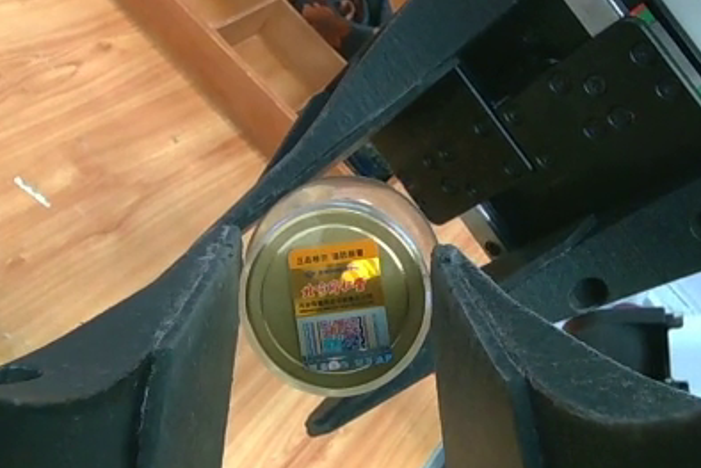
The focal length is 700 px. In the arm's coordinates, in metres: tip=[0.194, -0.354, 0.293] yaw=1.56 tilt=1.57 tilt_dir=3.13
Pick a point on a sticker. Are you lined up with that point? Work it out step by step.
Sticker: at (337, 278)
Spot straight below the gripper: (338, 256)
Error right in the picture ~ -0.002 m
Error up in the picture ~ -0.008 m
Picture right, in the arm's axes = (cos(yaw), sin(yaw)) = (cos(1.56), sin(1.56)) = (0.011, 1.000)
Picture up, in the arm's axes = (-sin(yaw), cos(yaw)) = (-1.000, 0.011)
Move = error right * picture right + error up * picture up = -0.002 * (0.011, 1.000) + (-0.008) * (-1.000, 0.011) = (0.008, -0.002) m
Target = tip + move = (0.194, -0.354) + (0.008, -0.002) = (0.202, -0.356) m
Length of the move = sqrt(0.008**2 + (-0.002)**2) = 0.008 m
Lined up (within 0.02 m)? 0.008 < 0.02, so yes
